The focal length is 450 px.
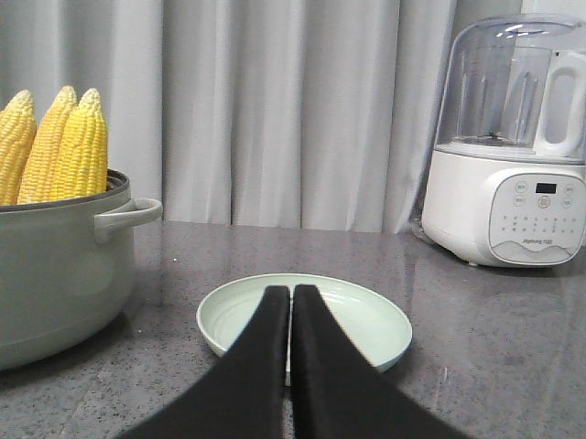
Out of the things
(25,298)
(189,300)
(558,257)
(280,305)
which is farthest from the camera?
(558,257)

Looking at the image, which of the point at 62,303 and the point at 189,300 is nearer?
the point at 62,303

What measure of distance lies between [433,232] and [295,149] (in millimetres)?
276

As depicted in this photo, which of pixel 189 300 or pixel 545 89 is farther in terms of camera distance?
pixel 545 89

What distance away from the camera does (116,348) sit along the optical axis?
401mm

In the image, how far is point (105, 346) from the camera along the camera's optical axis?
40.3 cm

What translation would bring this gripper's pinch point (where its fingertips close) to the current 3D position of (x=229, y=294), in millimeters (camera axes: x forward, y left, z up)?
(356, 67, -65)

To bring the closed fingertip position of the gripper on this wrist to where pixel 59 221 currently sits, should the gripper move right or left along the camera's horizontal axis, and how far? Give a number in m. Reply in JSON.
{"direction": "left", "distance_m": 0.173}

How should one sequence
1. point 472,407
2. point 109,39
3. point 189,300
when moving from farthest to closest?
point 109,39
point 189,300
point 472,407

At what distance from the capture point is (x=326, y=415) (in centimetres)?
6.3

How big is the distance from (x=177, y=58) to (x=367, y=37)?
327 mm

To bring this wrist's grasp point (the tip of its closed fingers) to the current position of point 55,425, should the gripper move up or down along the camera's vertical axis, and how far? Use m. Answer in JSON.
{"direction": "down", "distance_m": 0.117}

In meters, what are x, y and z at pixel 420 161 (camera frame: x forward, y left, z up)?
(0.824, -0.231, 0.079)

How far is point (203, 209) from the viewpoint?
32.84 inches

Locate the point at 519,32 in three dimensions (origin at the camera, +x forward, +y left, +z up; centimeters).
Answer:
(65.8, -32.5, 24.9)

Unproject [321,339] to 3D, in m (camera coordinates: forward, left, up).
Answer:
(0.088, -0.005, -0.026)

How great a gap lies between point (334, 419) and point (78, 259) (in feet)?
1.115

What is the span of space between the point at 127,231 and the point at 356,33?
55.8 cm

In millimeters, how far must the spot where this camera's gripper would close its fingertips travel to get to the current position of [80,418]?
268

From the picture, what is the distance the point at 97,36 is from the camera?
0.766m

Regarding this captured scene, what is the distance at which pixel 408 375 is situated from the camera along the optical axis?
393 mm

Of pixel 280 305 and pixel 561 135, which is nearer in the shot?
pixel 280 305

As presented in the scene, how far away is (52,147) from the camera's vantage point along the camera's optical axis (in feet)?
1.510

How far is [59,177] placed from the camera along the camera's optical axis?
1.405 feet

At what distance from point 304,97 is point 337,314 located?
44.1 centimetres

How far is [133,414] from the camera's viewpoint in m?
0.321

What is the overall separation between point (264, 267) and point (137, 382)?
28.7 centimetres
